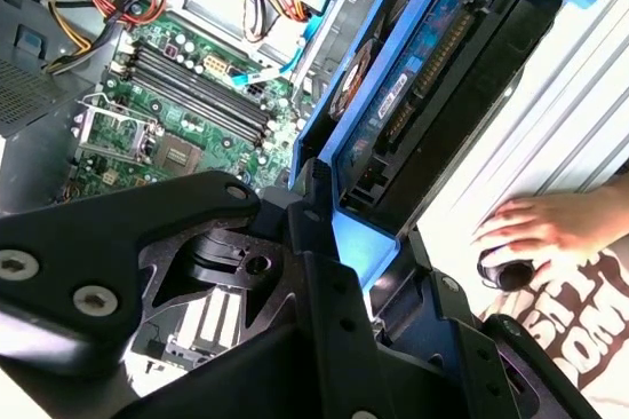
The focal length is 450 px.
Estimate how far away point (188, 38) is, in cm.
40.2
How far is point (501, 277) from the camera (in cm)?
52.0
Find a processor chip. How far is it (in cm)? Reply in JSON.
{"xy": [178, 157], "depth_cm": 46.0}
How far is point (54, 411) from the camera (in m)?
0.060
